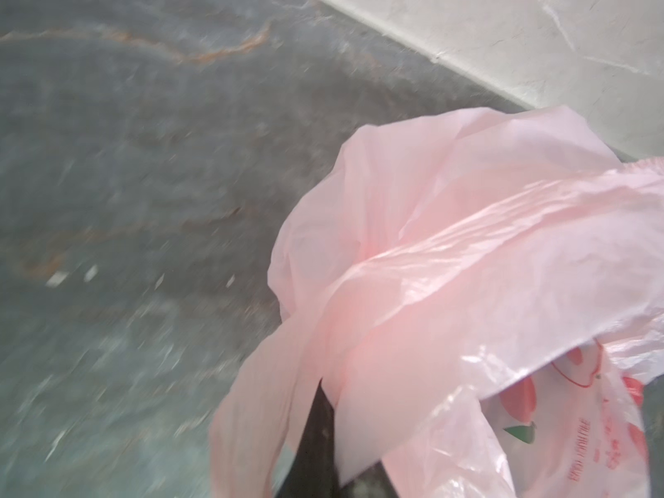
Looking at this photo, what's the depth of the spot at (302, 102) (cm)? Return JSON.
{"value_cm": 23.4}
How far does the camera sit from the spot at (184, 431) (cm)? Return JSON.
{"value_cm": 16.1}
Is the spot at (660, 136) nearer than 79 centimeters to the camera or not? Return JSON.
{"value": true}
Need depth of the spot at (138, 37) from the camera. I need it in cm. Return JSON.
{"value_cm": 19.8}
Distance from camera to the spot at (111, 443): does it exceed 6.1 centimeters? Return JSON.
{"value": true}
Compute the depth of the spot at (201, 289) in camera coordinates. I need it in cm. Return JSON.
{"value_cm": 17.8}
